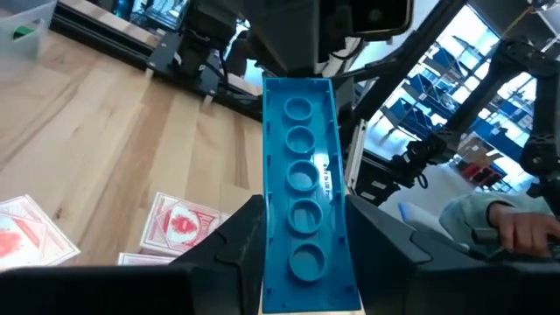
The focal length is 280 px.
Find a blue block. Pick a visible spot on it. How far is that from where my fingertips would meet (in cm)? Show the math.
Where the fingertips would meet: at (308, 209), depth ≈ 11.0 cm
Blue block: at (310, 281), depth ≈ 9.3 cm
Ahead = object depth - fingertip depth = 9.3 - 11.0 = -1.7 cm
Right of the fingertips ≈ -0.1 cm
Down from the fingertips ≈ 2.1 cm
Total distance = sqrt(ahead^2 + right^2 + down^2) = sqrt((-1.7)^2 + (-0.1)^2 + 2.1^2) = 2.7 cm
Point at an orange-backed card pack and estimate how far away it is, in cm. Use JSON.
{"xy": [36, 245], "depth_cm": 19.7}
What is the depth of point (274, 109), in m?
0.125
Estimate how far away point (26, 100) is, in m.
0.308
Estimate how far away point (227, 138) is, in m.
0.470
